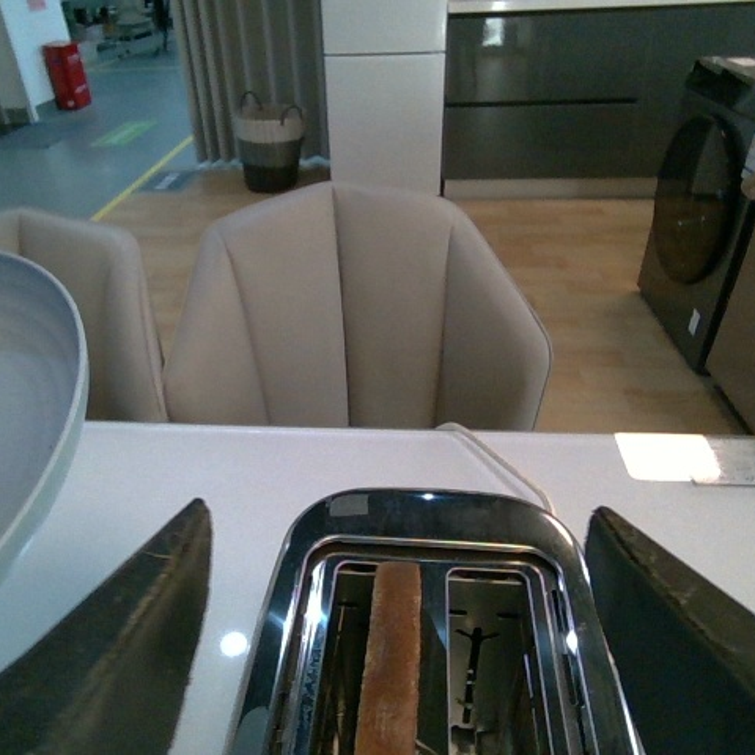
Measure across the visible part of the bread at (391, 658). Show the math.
True size ≈ 1.8 cm
Edges: (366, 657), (419, 661)
Size in pixels = √((419 - 366)² + (661 - 657)²) = 53 px
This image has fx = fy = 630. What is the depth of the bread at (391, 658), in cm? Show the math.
Distance = focal length × true size / size in pixels = 630 × 1.8 / 53 = 21.4 cm
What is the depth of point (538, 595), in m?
0.275
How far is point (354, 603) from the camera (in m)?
0.310
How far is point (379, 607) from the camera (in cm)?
22.4
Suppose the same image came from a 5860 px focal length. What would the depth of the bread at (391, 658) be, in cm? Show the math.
Distance = focal length × true size / size in pixels = 5860 × 1.8 / 53 = 199.0 cm
